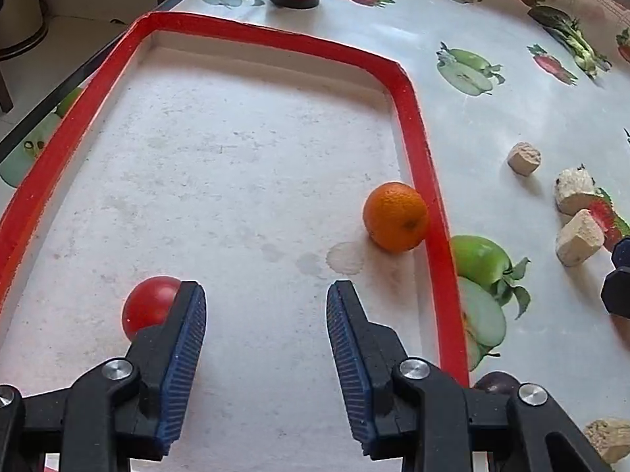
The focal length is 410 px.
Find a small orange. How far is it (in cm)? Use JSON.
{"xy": [396, 211], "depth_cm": 19.4}
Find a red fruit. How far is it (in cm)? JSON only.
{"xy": [151, 297], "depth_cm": 14.0}
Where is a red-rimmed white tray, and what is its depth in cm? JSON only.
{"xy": [220, 155], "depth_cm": 24.0}
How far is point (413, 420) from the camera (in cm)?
6.7
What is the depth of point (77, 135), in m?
0.21
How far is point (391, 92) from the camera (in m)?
0.30
